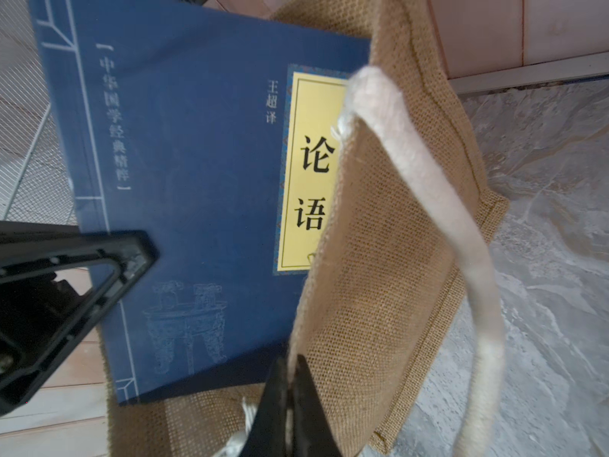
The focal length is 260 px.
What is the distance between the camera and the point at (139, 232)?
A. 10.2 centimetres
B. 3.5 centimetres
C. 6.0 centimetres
A
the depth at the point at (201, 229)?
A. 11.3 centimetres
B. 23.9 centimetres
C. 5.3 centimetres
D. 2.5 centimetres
A
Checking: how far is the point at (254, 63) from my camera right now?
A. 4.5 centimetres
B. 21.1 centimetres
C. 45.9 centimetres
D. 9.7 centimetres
D
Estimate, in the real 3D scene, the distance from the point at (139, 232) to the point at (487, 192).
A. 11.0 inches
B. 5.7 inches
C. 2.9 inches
A
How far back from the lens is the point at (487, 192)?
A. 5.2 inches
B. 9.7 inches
B
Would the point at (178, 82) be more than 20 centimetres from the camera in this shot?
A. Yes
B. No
B
